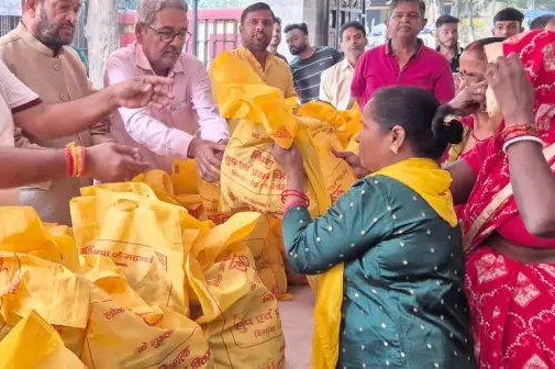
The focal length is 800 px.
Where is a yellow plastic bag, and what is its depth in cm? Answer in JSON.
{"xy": [254, 241], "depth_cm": 218.2}
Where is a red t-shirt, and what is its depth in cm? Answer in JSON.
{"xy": [410, 75], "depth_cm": 402.9}
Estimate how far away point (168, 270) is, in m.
1.706
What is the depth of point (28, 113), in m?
2.363
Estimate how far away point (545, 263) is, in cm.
189.1
